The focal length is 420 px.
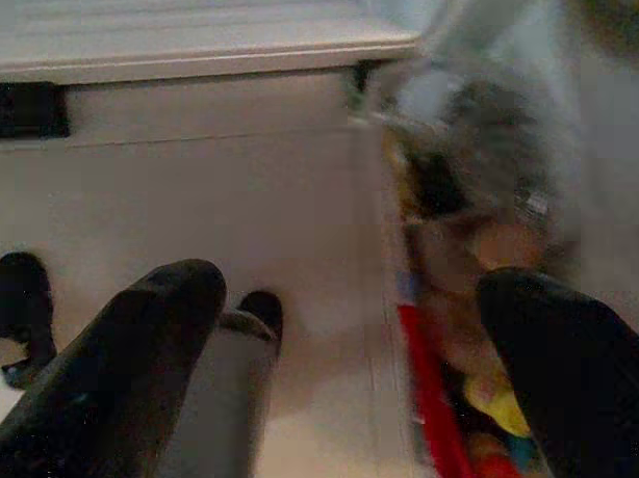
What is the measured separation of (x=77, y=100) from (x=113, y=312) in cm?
63.1

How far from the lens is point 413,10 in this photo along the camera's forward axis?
0.533m

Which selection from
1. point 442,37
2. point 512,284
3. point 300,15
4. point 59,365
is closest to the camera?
point 59,365

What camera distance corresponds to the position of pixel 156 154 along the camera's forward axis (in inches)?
23.68

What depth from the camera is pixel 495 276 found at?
3.82 inches

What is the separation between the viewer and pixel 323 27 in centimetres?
57.7

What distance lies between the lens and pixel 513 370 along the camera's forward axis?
3.32 inches

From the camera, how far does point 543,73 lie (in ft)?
1.132

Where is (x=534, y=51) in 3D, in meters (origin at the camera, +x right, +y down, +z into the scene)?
(0.179, -0.156, 0.352)

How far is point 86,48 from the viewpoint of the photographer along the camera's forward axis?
1.820ft

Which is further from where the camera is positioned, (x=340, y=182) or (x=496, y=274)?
(x=340, y=182)

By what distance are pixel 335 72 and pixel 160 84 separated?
24.5 cm

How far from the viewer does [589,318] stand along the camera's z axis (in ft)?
0.238

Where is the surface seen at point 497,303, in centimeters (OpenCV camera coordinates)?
(3.9, 1.4, 9.2)

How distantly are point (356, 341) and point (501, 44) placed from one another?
16.65 inches

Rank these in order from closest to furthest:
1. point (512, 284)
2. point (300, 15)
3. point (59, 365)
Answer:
point (59, 365), point (512, 284), point (300, 15)

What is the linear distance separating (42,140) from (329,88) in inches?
16.19

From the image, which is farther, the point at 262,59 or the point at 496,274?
the point at 262,59

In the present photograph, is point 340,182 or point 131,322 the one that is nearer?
point 131,322

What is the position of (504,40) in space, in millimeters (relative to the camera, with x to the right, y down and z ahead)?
(170, -183, 389)

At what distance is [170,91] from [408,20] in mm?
338

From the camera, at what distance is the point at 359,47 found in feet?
1.902

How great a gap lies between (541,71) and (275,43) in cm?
36.2
